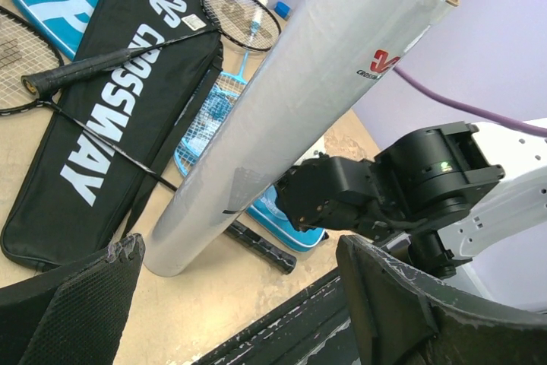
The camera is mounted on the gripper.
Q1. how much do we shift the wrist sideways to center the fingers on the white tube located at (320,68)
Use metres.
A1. Right by 0.038 metres.

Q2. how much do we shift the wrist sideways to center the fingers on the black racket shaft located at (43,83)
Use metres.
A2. Left by 0.273 metres.

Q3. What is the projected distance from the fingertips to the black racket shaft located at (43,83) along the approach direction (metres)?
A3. 0.292 metres.

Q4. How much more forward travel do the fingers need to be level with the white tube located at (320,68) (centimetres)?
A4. 8.3 centimetres.

